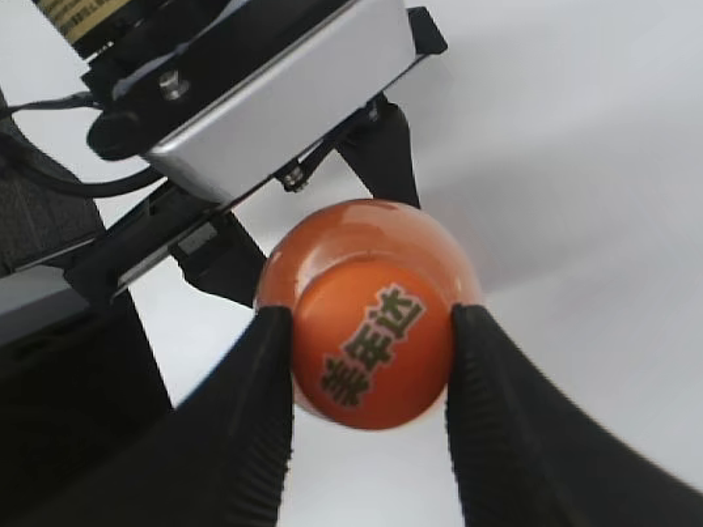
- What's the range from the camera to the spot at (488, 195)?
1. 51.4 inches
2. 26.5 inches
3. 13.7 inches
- 3
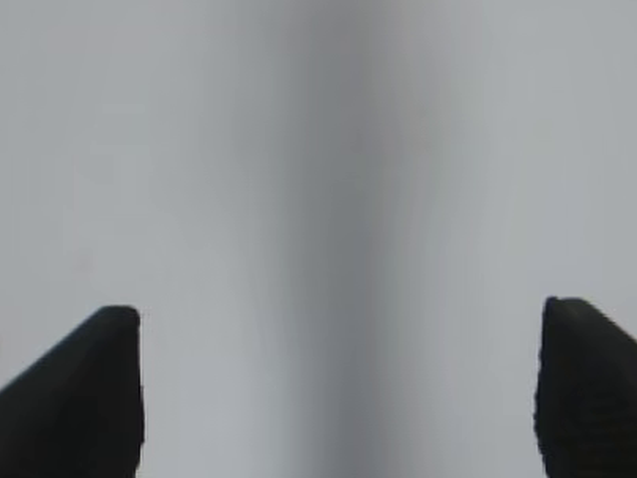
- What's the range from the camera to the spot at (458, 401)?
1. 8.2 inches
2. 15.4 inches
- 2
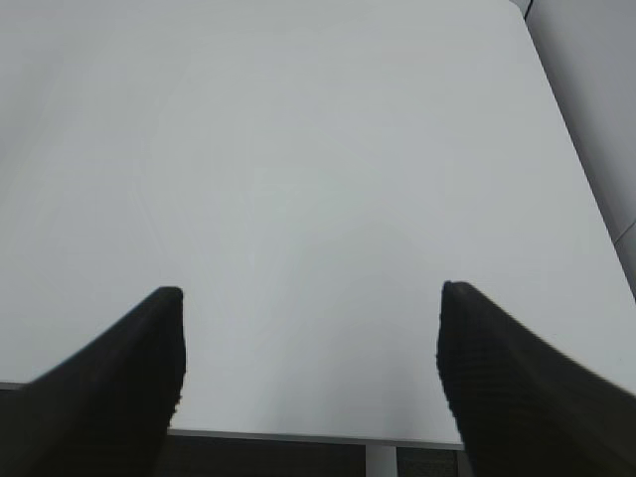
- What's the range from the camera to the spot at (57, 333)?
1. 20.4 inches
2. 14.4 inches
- 2
